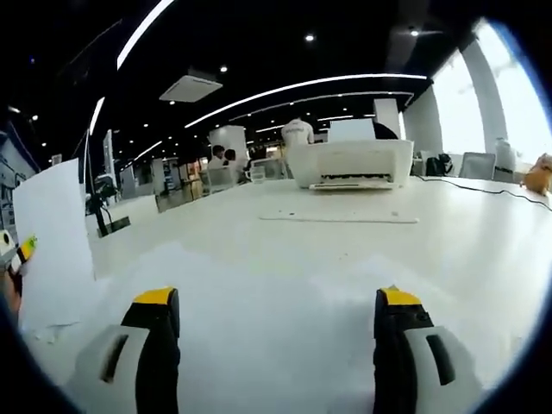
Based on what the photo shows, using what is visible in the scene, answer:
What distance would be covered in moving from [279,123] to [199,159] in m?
2.82

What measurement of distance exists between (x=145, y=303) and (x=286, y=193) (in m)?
0.54

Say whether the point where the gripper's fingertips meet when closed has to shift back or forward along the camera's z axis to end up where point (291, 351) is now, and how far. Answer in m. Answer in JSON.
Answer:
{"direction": "back", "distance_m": 0.039}

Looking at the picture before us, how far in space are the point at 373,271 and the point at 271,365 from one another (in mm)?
126

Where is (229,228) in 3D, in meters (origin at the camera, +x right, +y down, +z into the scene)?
(-0.088, 0.036, 0.337)

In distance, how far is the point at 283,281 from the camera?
165 mm

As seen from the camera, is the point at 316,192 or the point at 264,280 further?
the point at 316,192

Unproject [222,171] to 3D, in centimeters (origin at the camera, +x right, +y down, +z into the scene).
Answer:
(-88.3, -63.2, 287.6)

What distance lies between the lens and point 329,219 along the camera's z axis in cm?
30.9

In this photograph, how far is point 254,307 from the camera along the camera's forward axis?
13.5 cm

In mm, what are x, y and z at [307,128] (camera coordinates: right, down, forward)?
(450, -1178, 2425)

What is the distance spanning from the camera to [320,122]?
5408mm

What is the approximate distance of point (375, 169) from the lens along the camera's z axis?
527 millimetres

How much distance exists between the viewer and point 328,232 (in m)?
0.26

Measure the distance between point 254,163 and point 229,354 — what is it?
2591 millimetres

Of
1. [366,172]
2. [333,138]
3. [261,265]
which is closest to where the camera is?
[261,265]

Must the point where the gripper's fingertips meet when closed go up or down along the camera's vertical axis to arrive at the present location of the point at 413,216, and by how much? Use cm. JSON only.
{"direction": "up", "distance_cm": 4.3}

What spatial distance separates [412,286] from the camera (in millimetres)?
115

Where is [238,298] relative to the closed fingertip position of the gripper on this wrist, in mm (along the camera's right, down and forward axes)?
(-45, 25, 19)

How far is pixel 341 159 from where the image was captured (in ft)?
1.81

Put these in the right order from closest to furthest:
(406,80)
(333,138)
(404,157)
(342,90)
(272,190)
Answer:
(404,157) < (272,190) < (333,138) < (406,80) < (342,90)

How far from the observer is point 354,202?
0.39m

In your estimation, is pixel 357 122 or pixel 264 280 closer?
pixel 264 280

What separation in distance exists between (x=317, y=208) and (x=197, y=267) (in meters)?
0.27

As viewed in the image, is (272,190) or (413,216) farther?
(272,190)

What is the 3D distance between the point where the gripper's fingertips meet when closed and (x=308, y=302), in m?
0.03

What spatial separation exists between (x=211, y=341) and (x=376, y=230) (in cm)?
24.5
